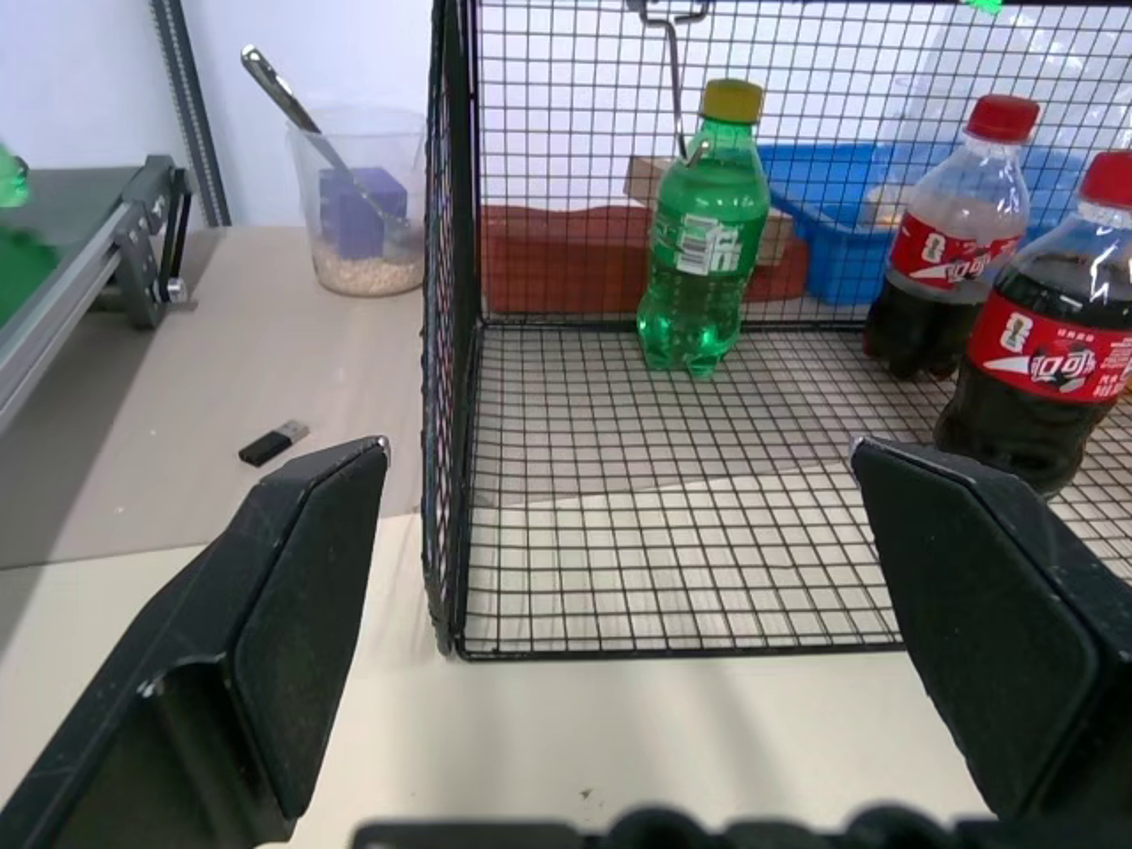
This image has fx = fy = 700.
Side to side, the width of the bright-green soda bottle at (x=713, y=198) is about 5.7 cm.
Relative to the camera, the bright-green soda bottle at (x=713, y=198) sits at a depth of 36.0 cm.
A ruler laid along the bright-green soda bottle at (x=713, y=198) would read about 15.7 cm.
